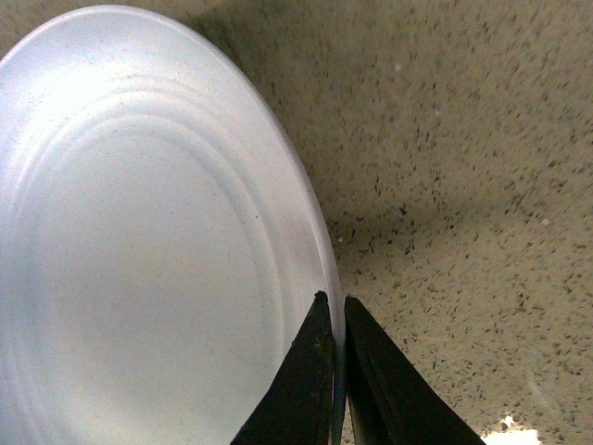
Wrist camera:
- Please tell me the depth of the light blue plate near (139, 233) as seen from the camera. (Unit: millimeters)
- Depth: 150 millimeters.
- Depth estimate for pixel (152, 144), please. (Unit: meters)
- I'd say 0.149 meters.
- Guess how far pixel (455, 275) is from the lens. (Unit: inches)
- Estimated at 6.7 inches.
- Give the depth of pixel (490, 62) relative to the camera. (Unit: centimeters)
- Roughly 17.4 centimeters.
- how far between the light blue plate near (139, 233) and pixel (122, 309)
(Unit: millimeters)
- 34 millimeters or so.
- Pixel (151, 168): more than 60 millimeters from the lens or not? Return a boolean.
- true
